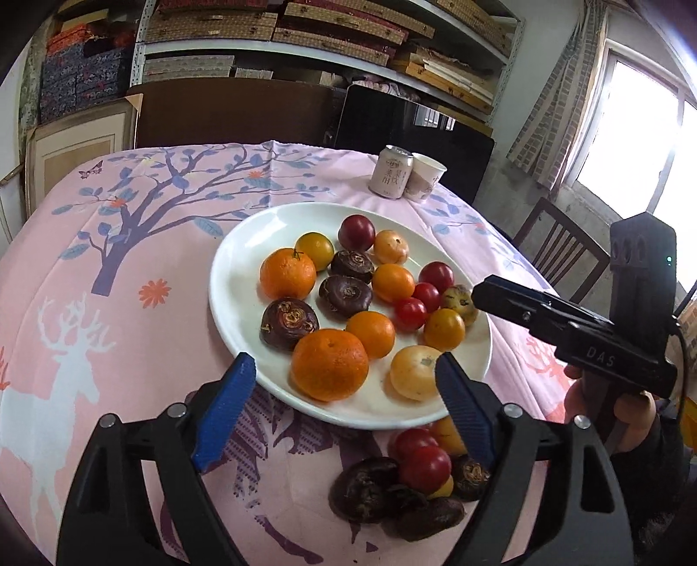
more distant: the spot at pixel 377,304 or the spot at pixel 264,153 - The spot at pixel 264,153
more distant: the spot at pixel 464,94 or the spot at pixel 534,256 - The spot at pixel 534,256
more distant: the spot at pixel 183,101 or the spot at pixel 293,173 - The spot at pixel 183,101
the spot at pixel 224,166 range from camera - 16.0 inches
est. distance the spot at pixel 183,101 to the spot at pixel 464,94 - 54.4 inches
